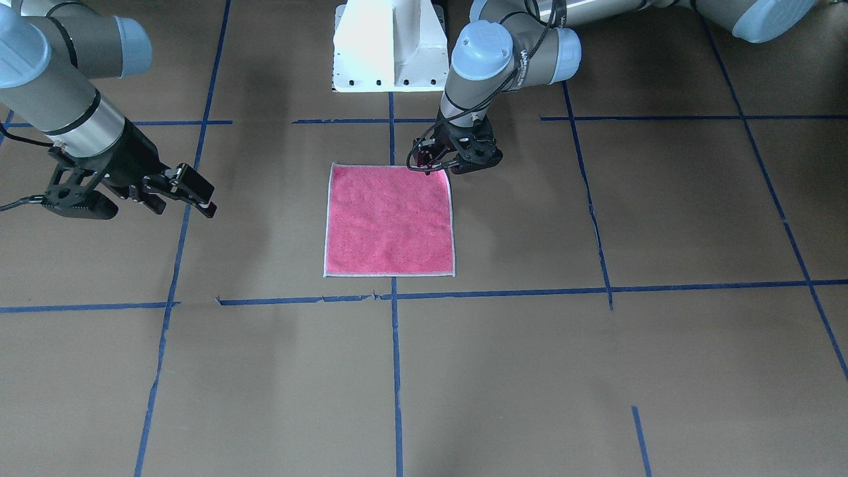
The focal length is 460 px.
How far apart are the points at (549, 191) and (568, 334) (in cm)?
29.2
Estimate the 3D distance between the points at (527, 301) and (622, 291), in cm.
18.3
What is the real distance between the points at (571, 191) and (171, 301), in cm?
79.3
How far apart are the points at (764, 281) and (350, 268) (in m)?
0.794
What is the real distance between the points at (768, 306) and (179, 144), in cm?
120.3
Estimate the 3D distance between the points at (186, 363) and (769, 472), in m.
0.979
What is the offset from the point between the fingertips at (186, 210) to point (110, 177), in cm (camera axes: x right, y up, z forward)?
-2.4, 3.1, -13.1
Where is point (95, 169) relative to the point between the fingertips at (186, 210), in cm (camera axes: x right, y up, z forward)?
-2.2, 3.6, -16.1
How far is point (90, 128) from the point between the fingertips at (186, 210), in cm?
20.2
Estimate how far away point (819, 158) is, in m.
1.012
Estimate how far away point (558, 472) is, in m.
0.727
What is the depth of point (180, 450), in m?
0.718
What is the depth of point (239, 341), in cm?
79.0
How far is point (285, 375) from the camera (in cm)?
77.2
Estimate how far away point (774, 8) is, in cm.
68.4
